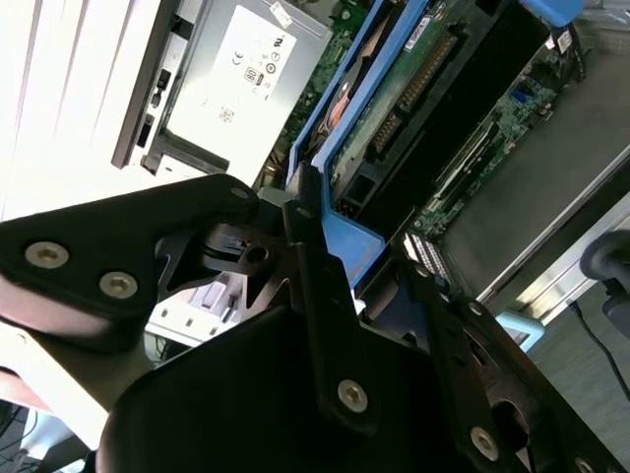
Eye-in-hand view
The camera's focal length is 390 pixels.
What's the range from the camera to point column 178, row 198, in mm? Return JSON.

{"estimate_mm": 93}

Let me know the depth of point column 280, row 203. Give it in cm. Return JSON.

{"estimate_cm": 12.2}

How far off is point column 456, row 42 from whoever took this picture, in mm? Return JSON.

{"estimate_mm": 114}

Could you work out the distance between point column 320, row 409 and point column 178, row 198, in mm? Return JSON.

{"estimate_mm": 59}

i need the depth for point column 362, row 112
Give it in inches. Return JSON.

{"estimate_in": 5.7}

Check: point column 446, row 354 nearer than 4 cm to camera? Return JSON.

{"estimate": false}

